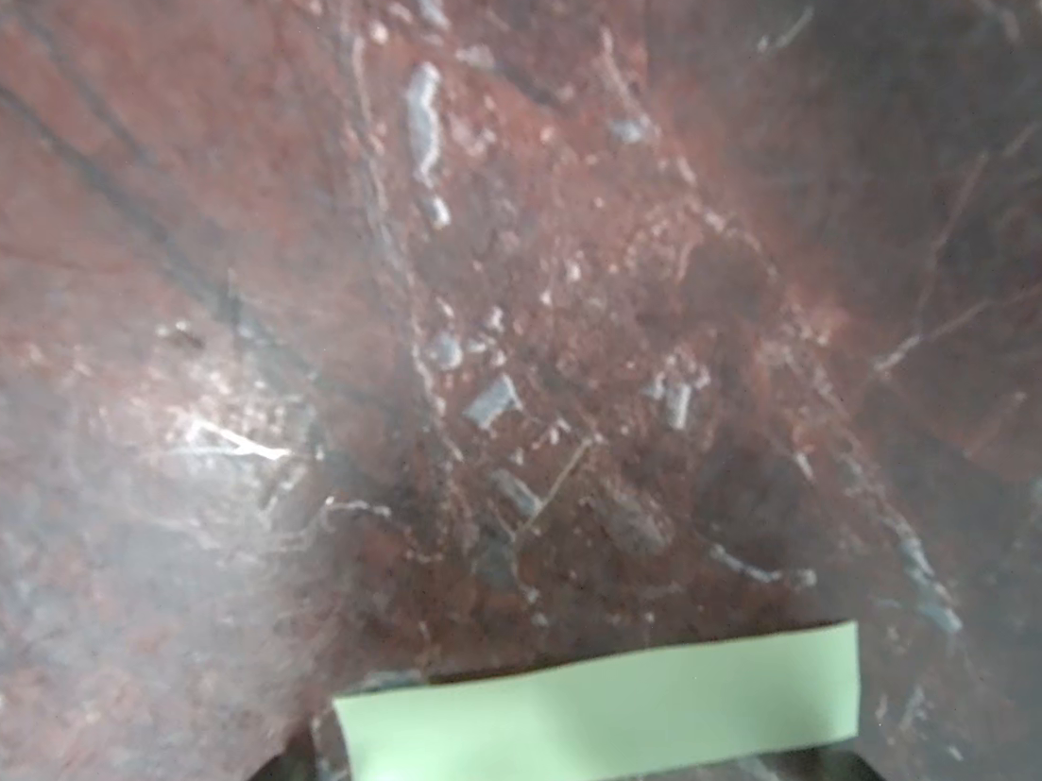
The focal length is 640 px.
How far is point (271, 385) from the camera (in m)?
0.080
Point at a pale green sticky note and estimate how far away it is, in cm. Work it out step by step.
Location: (666, 708)
Edge pixels: (349, 760), (859, 682)
Span in the image = sqrt((859 - 349)**2 + (760 - 682)**2) = 516 px
True span ~ 7.7 cm
Distance = focal length * true span / span in the image = 640 * 7.7 / 516 = 9.6 cm
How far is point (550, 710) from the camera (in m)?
0.094
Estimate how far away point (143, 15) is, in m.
0.068
